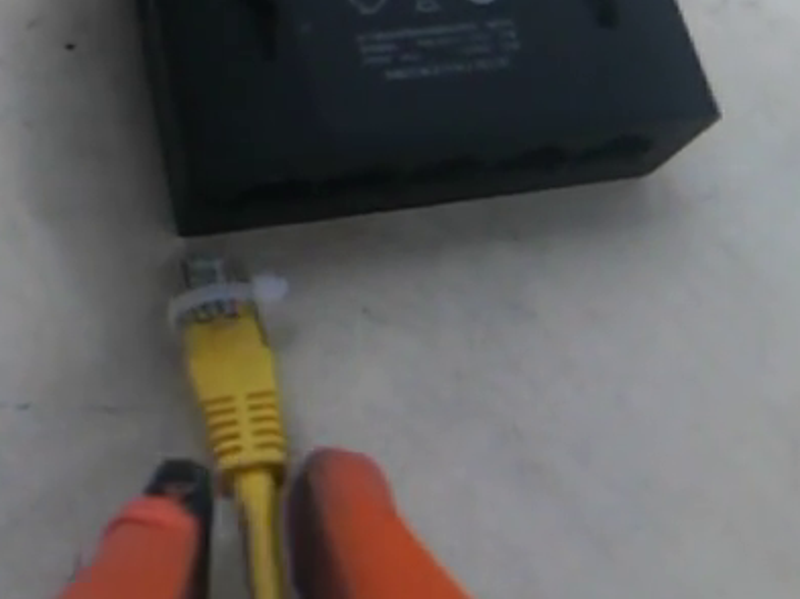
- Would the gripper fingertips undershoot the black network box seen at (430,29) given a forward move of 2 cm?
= Yes.
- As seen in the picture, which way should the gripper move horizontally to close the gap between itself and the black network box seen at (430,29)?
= right
